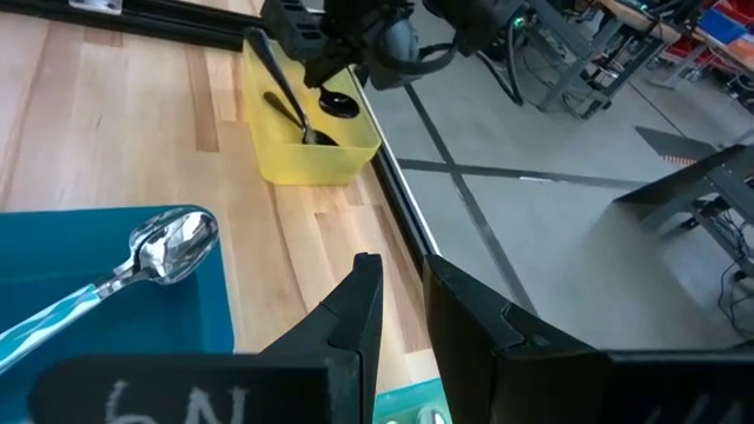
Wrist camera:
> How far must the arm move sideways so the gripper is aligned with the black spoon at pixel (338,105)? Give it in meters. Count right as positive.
-0.052
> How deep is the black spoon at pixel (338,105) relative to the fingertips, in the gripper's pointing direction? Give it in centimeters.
35.3
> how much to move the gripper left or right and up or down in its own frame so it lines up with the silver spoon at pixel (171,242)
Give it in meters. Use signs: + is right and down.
-0.149, 0.055
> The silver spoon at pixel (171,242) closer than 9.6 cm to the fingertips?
No.
